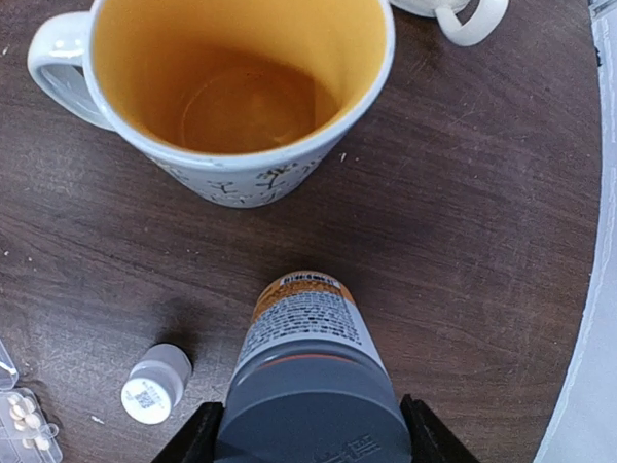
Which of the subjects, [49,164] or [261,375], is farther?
[49,164]

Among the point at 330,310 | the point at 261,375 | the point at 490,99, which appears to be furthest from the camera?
the point at 490,99

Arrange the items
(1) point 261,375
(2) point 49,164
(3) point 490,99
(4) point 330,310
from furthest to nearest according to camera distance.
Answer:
(3) point 490,99, (2) point 49,164, (4) point 330,310, (1) point 261,375

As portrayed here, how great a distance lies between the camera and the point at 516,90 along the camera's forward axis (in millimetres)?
229

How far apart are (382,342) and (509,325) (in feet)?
0.346

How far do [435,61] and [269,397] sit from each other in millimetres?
237

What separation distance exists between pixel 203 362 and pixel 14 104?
0.715 feet

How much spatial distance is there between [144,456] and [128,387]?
3.67 inches

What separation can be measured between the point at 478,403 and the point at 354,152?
20.5cm

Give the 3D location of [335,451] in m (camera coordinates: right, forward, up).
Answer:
(0.006, 0.069, -0.050)

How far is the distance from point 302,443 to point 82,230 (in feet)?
0.592

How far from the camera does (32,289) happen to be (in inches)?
6.79

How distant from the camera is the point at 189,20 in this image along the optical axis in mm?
113

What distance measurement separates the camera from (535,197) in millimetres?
229

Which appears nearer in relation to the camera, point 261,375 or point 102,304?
point 261,375

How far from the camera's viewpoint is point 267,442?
6.9cm

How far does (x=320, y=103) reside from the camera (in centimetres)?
16.7

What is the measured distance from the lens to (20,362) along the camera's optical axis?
168 mm

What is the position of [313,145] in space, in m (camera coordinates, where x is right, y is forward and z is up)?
(0.001, 0.081, 0.020)

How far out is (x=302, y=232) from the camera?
0.200 m

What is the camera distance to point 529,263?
0.747 feet

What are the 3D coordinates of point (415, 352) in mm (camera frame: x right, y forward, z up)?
(70, 212, -79)
